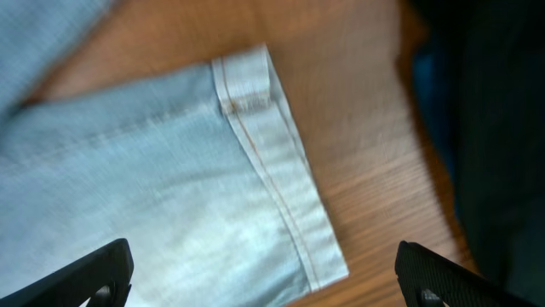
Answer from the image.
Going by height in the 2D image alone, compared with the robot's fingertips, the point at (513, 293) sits lower.
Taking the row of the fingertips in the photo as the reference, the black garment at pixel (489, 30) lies above it.
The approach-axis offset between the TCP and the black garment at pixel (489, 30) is 11.2 cm.
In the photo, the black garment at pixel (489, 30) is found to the right of the gripper.
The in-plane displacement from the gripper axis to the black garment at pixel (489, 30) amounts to 13.3 cm right and 7.0 cm up.
